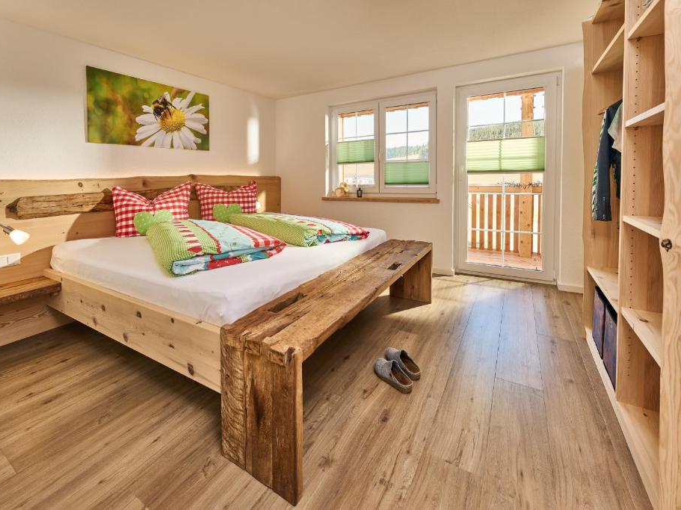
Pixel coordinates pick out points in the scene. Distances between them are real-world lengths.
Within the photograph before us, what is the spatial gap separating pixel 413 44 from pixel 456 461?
2951 mm

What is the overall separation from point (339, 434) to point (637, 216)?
1.42m

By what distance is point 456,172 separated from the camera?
3.81m

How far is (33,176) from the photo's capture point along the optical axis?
96.0 inches

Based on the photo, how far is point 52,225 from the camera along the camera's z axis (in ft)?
8.11

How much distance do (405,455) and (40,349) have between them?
2.29 m

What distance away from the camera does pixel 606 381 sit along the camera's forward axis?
1.78 metres

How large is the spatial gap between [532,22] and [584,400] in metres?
2.52

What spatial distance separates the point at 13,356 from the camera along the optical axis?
216 cm

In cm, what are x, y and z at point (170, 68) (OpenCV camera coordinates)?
(-152, -167, 330)

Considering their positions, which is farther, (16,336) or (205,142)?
(205,142)

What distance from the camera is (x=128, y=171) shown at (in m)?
3.02

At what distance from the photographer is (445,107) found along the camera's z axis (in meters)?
3.72

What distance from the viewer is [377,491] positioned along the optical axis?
1.21 metres

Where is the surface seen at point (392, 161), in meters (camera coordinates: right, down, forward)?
(0.56, -1.02, 4.14)

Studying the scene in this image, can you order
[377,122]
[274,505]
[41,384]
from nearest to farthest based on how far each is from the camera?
1. [274,505]
2. [41,384]
3. [377,122]

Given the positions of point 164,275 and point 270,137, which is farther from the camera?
point 270,137

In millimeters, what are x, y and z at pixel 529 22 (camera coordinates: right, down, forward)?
(1336, -1648, 2732)

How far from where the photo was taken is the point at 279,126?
15.3 ft

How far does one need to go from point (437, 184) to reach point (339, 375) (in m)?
2.53

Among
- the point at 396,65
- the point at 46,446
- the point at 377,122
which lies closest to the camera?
the point at 46,446

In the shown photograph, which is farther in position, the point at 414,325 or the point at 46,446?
the point at 414,325

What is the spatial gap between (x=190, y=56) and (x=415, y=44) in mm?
1828
